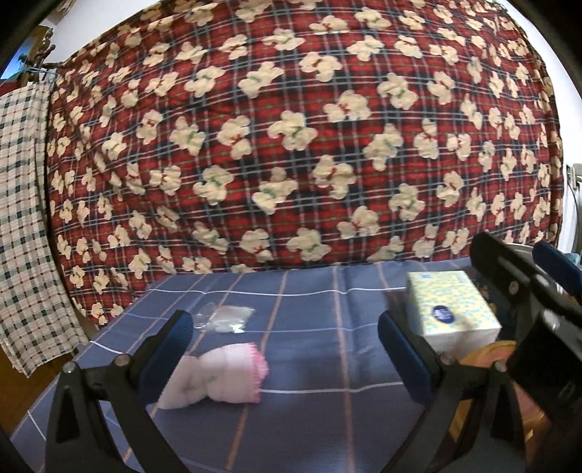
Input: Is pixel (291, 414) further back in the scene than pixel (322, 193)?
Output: No.
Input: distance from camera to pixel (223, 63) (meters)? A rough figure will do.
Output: Roughly 0.30m.
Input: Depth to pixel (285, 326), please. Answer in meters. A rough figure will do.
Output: Roughly 0.28m.
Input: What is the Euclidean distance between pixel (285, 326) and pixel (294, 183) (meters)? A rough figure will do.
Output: Roughly 0.23m.
